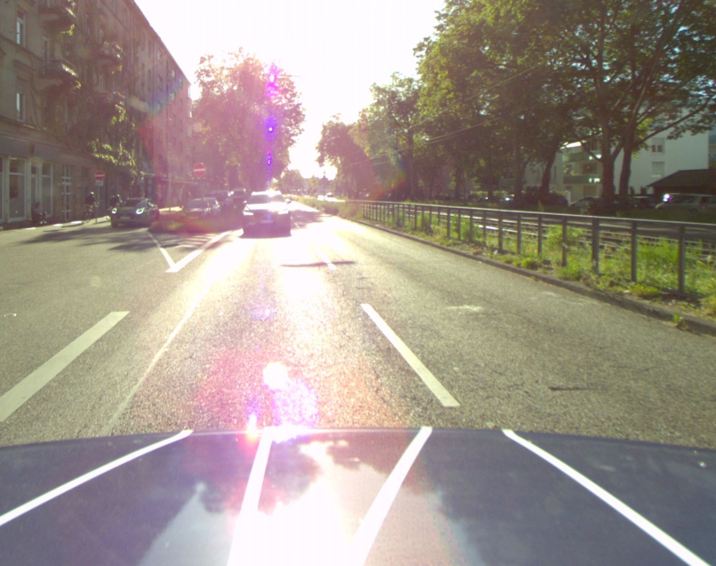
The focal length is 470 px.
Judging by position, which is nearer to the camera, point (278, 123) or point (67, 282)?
point (67, 282)

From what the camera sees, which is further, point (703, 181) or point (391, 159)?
point (391, 159)

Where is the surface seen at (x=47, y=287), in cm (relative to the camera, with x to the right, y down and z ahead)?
(-592, 17, 809)

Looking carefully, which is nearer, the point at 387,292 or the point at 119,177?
the point at 387,292

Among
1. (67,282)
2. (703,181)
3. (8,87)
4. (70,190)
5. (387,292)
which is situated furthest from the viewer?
(703,181)

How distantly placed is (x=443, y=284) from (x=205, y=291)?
415 centimetres

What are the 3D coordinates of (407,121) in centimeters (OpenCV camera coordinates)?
(702, -2436, 6998)

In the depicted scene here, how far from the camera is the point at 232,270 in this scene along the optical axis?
9.88 meters

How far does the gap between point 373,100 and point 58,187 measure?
50.4 m

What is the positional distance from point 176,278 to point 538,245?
759 cm

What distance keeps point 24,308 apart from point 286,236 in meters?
10.9

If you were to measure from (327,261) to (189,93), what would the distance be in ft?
196

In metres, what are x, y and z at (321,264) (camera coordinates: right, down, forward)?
(-0.93, -0.42, 10.72)

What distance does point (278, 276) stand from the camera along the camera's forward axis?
914cm

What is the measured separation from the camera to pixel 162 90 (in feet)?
143

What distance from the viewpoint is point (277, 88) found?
50.6 m

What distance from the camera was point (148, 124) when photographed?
130ft

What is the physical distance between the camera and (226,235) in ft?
59.5

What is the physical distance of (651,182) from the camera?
62924 mm

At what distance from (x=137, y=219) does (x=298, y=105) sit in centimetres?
3675

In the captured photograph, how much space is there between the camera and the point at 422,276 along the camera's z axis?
926 cm

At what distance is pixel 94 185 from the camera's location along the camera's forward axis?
90.6ft

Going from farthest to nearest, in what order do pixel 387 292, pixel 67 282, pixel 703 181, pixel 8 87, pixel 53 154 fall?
pixel 703 181 → pixel 53 154 → pixel 8 87 → pixel 67 282 → pixel 387 292
